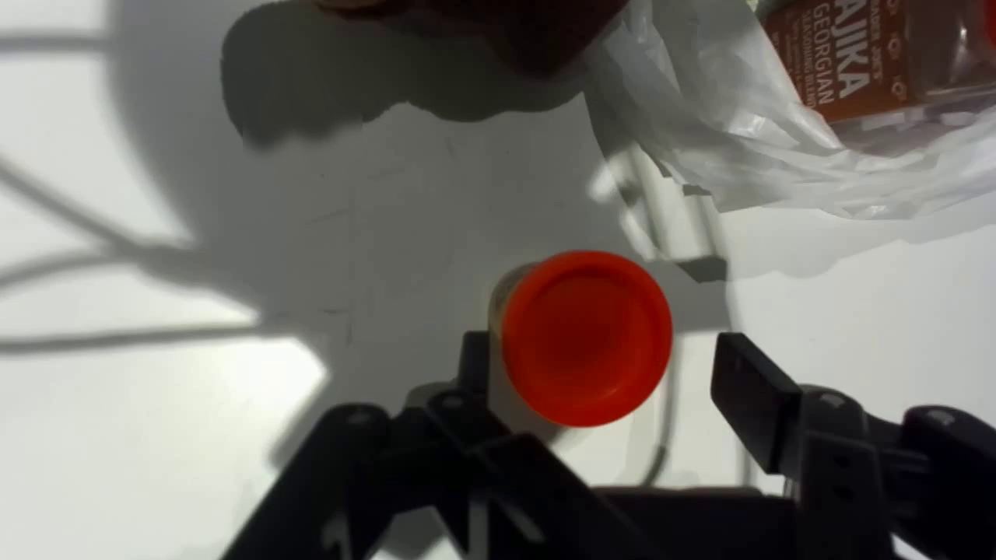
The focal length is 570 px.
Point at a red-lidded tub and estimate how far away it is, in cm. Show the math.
Pixel: (588, 337)
Endpoints: (578, 250), (585, 427)
Apparent size = sqrt((585 - 578)^2 + (427 - 250)^2) = 177 px
Real size: about 5.1 cm
Depth = focal length * real size / apparent size = 570 * 5.1 / 177 = 16.4 cm
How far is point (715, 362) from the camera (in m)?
0.165
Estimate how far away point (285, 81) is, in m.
0.187
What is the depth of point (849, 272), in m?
0.246
